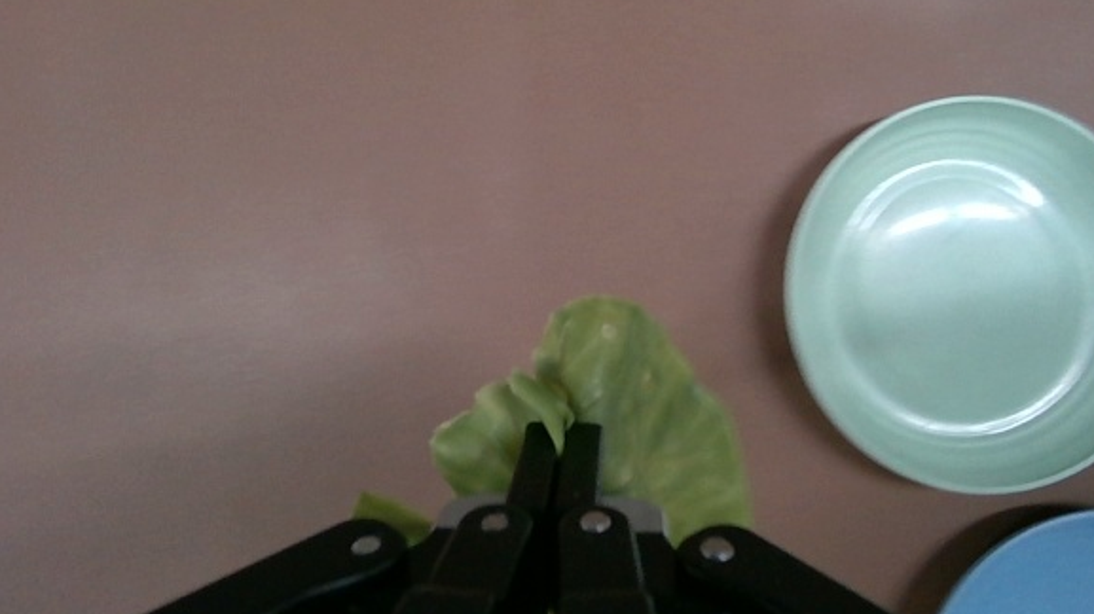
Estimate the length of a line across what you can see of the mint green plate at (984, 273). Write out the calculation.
True size ≈ 19.6 cm
Opposite edges: (983, 97), (983, 491)
Apparent size = 491 − 97 = 394 px
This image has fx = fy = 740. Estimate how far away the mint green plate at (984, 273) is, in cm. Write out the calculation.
Depth = focal length × true size ÷ apparent size = 740 × 19.6 ÷ 394 = 36.8 cm
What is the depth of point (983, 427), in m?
0.372
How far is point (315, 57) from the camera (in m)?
0.394
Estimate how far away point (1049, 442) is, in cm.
36.5
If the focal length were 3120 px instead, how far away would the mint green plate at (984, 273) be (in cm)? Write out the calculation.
Depth = focal length × true size ÷ apparent size = 3120 × 19.6 ÷ 394 = 155.2 cm
